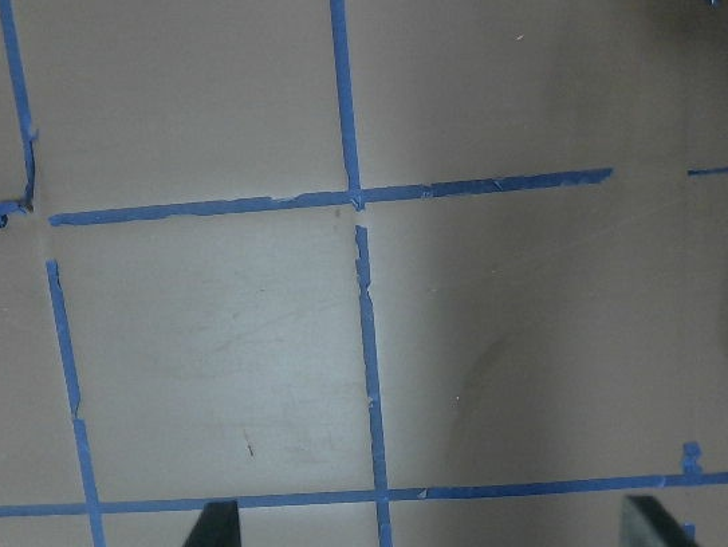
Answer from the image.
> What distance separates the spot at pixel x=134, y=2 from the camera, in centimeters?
45.3
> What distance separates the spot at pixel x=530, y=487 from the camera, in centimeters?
49.6
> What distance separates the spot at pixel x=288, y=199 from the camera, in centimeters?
47.1
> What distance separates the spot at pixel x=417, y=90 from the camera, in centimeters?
44.9
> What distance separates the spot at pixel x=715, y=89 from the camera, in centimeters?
43.1
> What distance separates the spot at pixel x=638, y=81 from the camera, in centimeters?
43.5
